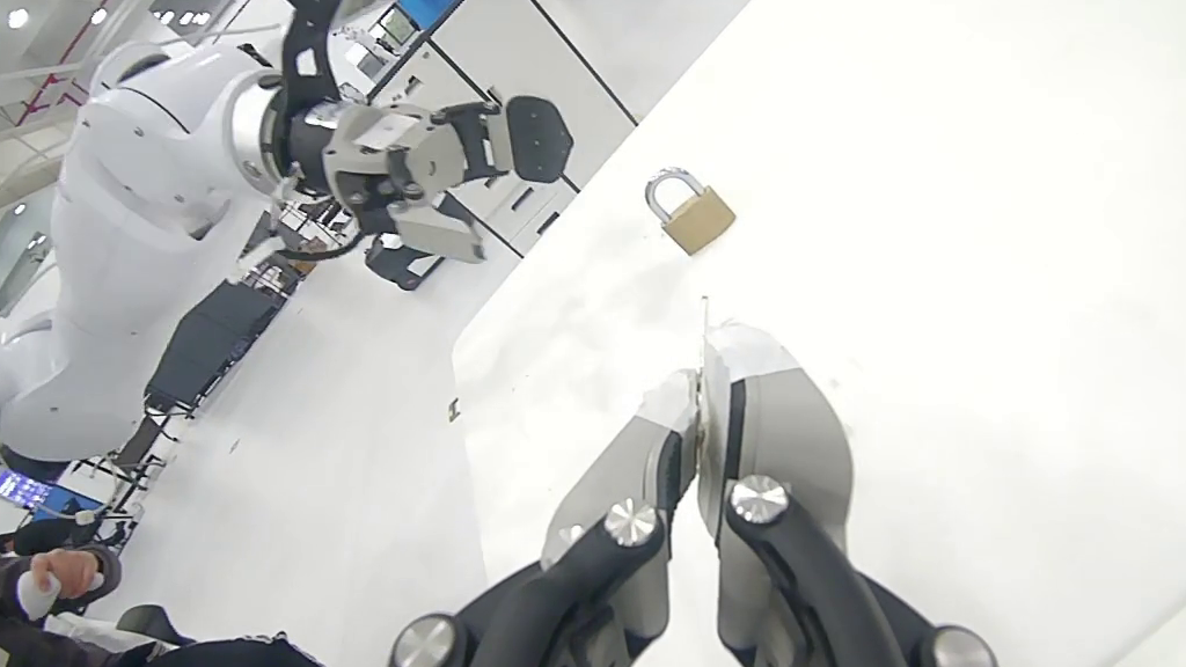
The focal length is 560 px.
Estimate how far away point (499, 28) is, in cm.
219.1
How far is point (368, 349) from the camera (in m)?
4.016
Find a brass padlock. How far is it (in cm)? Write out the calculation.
Pixel: (702, 217)
Endpoints: (664, 225), (708, 186)
Apparent size = √((708 − 664)² + (225 − 186)²) = 59 px
Real size ≈ 4.1 cm
Distance from the camera = focal length × real size ÷ apparent size = 560 × 4.1 ÷ 59 = 38.9 cm
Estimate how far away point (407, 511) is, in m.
2.486
